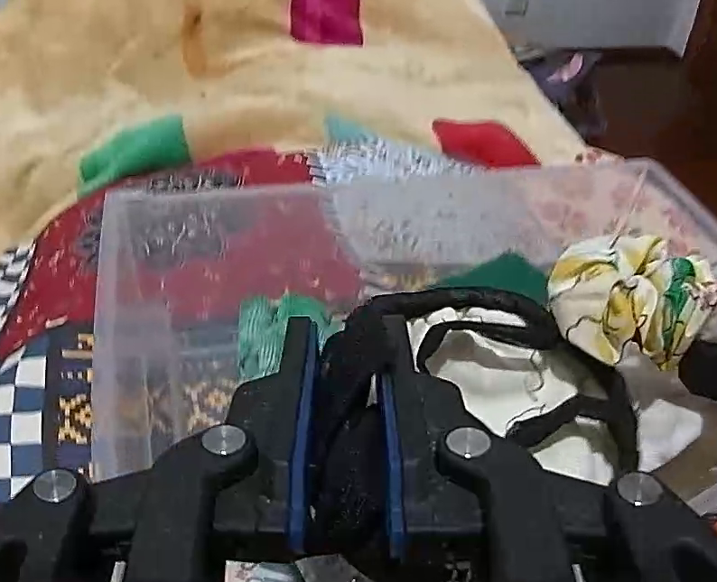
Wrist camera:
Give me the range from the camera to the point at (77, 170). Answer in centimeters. 42 centimeters.
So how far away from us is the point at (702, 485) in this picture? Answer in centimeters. 16 centimeters.
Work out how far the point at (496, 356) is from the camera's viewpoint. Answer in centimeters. 17 centimeters.
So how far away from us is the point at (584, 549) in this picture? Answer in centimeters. 7 centimeters.
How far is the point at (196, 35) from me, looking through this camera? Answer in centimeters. 50 centimeters.
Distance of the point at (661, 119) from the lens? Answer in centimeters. 166 centimeters.
